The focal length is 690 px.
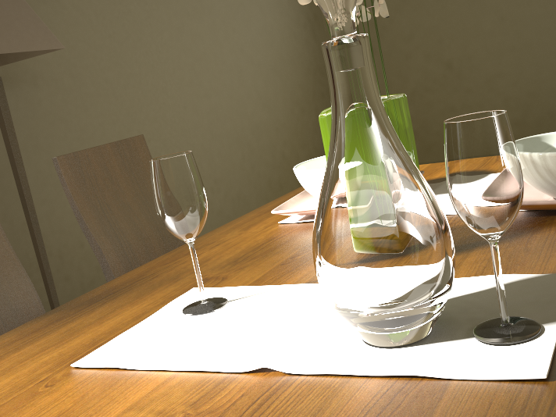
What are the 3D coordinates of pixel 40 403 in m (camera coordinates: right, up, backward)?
(-0.28, -0.23, -0.82)

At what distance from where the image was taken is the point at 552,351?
2.20ft

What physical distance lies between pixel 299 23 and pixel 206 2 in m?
1.44

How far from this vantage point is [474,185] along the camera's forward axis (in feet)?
2.21

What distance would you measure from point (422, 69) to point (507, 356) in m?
6.17

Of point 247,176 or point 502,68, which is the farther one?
point 502,68

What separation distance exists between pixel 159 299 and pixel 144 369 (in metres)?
0.30

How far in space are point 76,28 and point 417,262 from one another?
390 centimetres

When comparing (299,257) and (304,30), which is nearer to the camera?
(299,257)

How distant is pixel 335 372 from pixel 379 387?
0.20ft

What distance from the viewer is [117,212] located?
189 cm

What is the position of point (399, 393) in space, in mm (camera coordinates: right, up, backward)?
(116, -176, -662)

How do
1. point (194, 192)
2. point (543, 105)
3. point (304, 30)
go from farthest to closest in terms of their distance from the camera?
point (304, 30) > point (543, 105) > point (194, 192)

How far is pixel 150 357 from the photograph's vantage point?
2.88 ft

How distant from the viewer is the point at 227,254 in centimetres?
135

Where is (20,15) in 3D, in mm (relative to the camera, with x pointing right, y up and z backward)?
(-1197, 900, -3232)

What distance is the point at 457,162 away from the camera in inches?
26.8

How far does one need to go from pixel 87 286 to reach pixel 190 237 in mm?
3288

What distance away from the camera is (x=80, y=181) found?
1.82m

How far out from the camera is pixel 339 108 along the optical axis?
0.73 metres

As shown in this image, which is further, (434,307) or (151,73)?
(151,73)

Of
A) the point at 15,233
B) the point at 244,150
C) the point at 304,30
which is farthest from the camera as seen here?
the point at 304,30

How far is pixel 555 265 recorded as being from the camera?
0.92m
